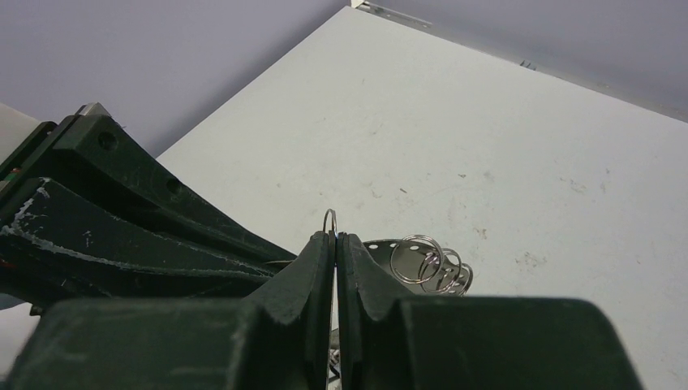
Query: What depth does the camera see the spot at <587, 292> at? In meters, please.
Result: 0.42
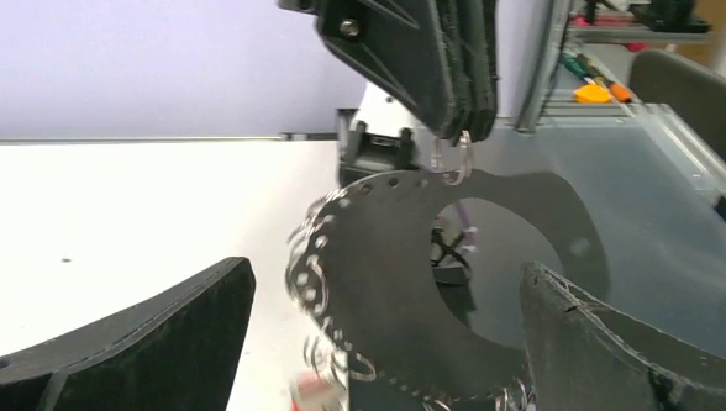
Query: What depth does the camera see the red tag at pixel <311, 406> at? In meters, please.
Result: 0.47
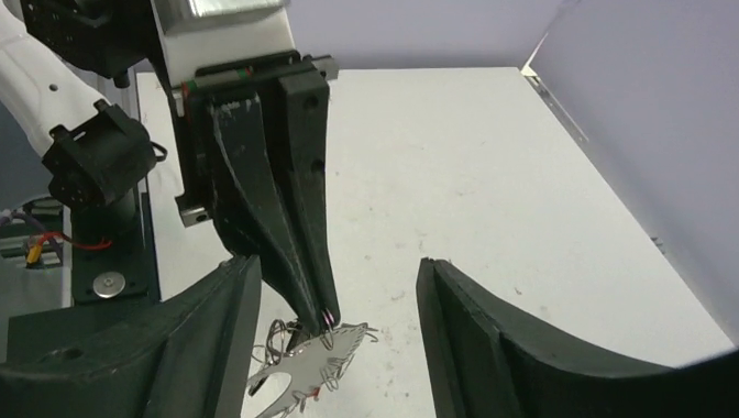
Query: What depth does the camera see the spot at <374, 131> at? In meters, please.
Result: 0.73
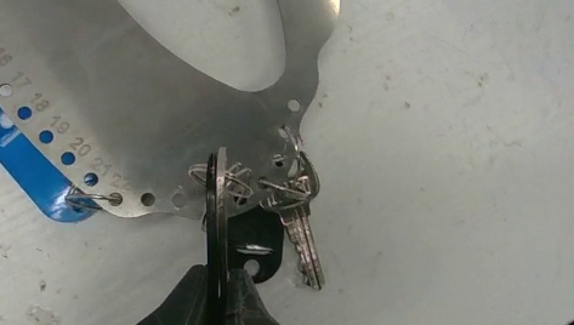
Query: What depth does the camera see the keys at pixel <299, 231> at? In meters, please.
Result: 0.19
